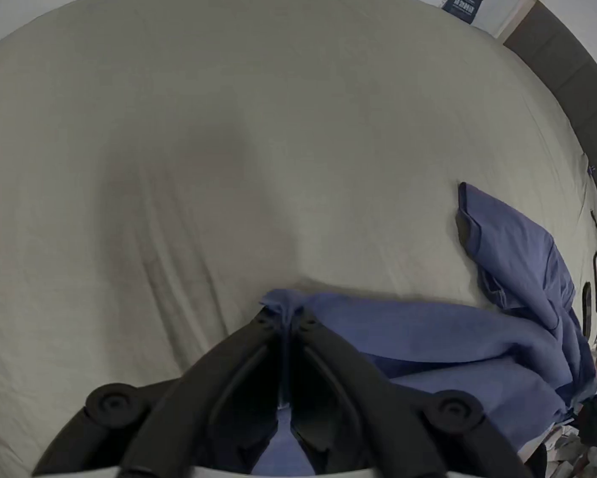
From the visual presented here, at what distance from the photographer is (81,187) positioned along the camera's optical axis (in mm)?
125

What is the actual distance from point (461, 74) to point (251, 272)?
438 millimetres

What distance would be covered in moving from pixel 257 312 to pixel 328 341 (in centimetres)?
6.5

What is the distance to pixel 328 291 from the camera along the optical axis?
0.150 metres

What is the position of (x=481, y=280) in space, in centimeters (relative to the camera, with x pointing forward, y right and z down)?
(18.0, 16.7, 4.4)

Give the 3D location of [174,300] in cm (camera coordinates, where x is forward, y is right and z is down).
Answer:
(12.8, -7.2, 3.8)

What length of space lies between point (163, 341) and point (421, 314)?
6.75 inches

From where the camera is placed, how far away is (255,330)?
3.62 inches

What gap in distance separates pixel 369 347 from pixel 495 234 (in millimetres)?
153

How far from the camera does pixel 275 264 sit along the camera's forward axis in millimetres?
146

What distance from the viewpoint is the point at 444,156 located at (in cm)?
20.4

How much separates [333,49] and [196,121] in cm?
18.3

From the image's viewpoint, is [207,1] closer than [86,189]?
No

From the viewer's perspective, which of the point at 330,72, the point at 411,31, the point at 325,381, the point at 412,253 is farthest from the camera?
the point at 411,31

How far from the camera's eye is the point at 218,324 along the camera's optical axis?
5.16 inches

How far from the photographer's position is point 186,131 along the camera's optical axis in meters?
0.153

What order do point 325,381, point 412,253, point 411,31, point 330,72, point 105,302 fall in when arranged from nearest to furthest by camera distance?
point 325,381 → point 105,302 → point 412,253 → point 330,72 → point 411,31

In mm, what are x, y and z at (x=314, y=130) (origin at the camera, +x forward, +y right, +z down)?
(176, 14, -85)

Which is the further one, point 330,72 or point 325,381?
point 330,72

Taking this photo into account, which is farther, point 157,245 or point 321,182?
point 321,182

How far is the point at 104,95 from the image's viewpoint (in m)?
0.144

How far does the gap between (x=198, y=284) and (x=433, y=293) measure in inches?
6.57

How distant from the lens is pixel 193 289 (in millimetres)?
132
